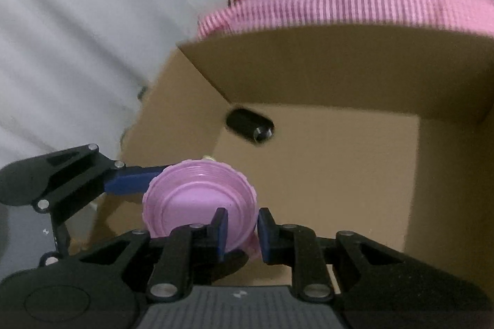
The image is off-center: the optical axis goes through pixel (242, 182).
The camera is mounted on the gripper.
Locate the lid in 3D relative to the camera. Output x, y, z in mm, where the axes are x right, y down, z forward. [-25, 26, 153]
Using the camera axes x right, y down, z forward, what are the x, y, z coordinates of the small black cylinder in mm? [12, -35, 303]
